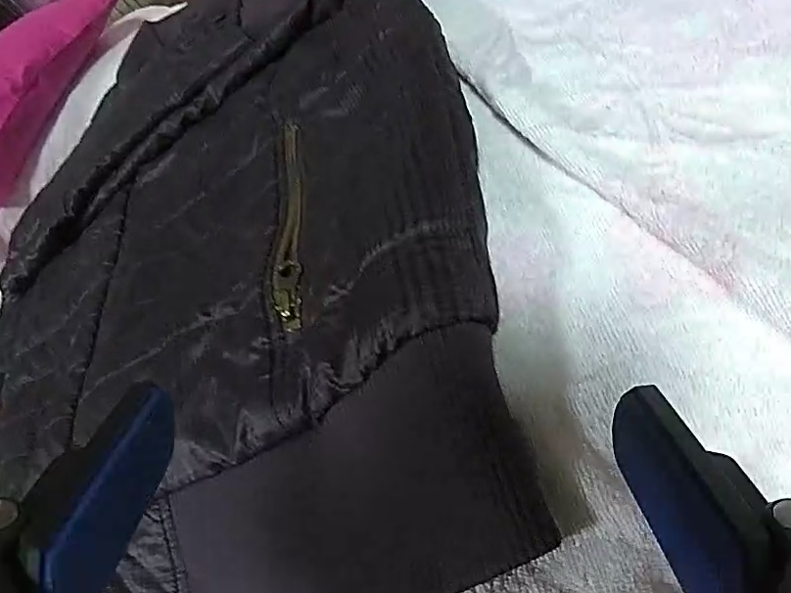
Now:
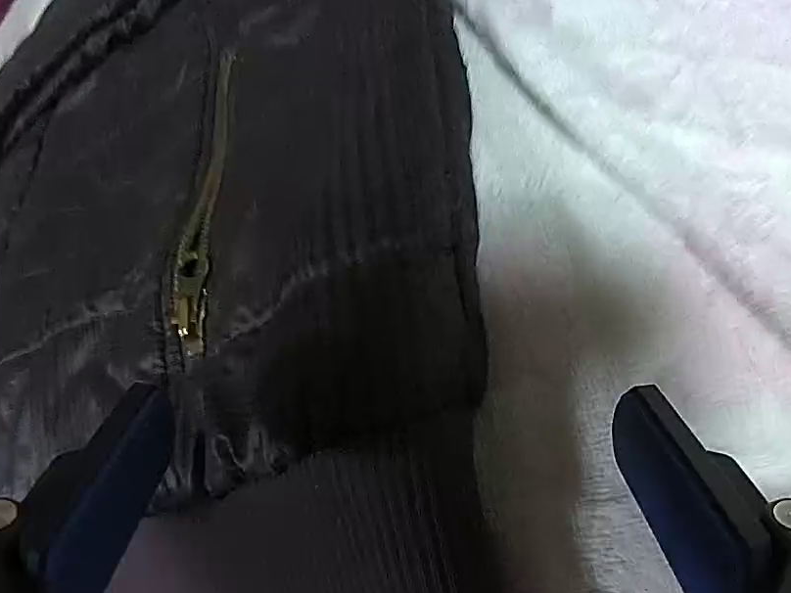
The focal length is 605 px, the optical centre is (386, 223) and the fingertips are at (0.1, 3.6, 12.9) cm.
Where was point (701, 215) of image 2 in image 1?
[630, 191]
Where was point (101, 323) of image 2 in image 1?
[214, 324]
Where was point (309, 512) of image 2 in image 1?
[384, 410]
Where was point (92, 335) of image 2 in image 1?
[207, 333]
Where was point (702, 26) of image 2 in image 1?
[633, 69]
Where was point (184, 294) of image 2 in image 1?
[284, 288]
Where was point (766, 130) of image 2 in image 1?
[676, 132]
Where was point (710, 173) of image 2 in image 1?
[637, 165]
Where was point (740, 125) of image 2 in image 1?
[658, 132]
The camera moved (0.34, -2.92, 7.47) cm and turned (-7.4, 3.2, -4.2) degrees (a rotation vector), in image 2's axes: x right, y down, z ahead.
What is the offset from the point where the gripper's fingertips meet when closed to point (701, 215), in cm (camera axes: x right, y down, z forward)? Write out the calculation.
Same point in image 1: (630, 191)
Lens distortion: too large to triangulate
Depth by eye ≈ 12.6 cm
Right of the camera ≈ 7.3 cm
Down from the camera ≈ -0.2 cm
From the fingertips = (right, down, depth) - fingertips = (7.3, -0.2, 12.6) - (0.1, 3.6, 12.9) = (7.2, -3.8, -0.3) cm
Between the fingers? no
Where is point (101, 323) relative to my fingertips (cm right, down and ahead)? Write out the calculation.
Same point in image 1: (214, 324)
Lens distortion: large, but it has little effect on this depth
With the camera's turn undone = (214, 324) rotated by (7.4, -3.2, 4.2) degrees = (175, 232)
Shift in y = 232 - 323 = -91 px
Pixels from centre = 232 - 223 = 9 px
Depth = (focal length × move down - pixels from centre × move ahead) / shift = (605 × (-2.92) - 9 × 7.47) / (-91) = (-1766.6 - 67.23) / (-91) = -1833.83 / (-91) = 20.2 cm
Right of the camera ≈ -10.4 cm
Down from the camera ≈ 3.7 cm
From the fingertips = (right, down, depth) - fingertips = (-10.4, 3.7, 20.2) - (0.1, 3.6, 12.9) = (-10.5, 0.1, 7.3) cm
Between the fingers? no
